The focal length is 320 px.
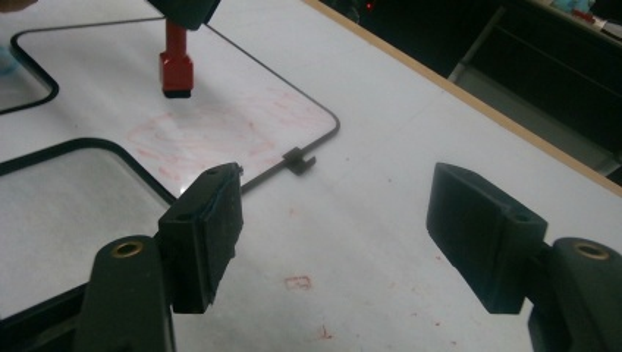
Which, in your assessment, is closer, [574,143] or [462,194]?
[462,194]

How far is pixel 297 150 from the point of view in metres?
0.229

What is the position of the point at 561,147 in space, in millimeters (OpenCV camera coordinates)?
(1138, -128, 1436)

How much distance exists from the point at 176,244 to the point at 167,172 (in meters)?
0.131

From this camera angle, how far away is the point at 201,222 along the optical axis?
0.222ft

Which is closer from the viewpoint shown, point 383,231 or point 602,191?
point 383,231

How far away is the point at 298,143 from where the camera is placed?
0.788ft

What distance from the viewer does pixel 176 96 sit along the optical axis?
0.586 ft

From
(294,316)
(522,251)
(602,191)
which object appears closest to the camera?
(522,251)

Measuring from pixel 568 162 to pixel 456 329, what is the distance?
37.6cm

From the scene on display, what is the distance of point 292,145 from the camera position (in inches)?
9.27

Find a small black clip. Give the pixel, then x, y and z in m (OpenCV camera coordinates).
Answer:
(298, 160), at (-0.008, -0.011, 0.225)

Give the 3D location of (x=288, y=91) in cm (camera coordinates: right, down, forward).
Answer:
(-2.0, -7.5, 28.4)

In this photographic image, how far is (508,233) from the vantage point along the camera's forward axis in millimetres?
69

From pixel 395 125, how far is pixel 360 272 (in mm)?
175

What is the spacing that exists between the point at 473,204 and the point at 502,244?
0.50 inches

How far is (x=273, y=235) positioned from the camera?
18.1cm

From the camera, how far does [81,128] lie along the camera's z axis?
18.5 centimetres
